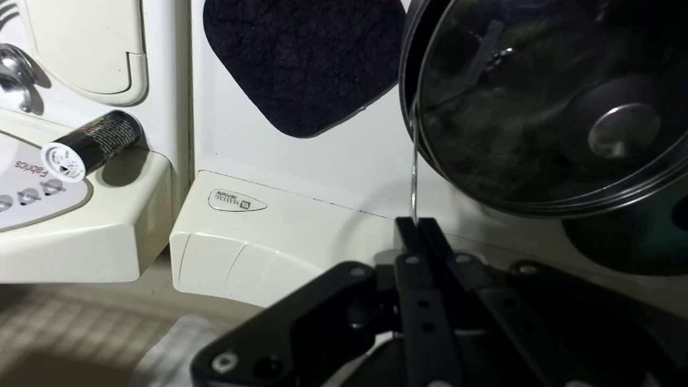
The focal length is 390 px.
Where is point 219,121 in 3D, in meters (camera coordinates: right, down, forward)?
(-0.134, -0.079, 0.416)

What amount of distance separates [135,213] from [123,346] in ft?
1.194

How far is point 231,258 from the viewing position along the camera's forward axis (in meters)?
0.438

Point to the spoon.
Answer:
[415, 180]

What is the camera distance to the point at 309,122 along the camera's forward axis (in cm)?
39.2

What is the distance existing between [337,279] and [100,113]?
16.65 inches

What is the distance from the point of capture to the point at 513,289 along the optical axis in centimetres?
10.3

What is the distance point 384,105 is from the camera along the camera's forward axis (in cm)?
38.4

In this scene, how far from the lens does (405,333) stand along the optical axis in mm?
87

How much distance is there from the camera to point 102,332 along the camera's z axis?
66.2 cm

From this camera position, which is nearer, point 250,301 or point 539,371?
point 539,371

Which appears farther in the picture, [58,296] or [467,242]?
[58,296]

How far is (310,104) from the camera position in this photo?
0.380 meters

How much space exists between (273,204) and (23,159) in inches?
10.42

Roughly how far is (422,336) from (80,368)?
731 millimetres

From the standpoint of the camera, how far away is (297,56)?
0.353 m

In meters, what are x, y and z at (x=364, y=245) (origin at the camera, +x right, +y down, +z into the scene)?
(0.019, 0.056, 0.445)

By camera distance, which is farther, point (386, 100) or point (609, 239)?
point (609, 239)
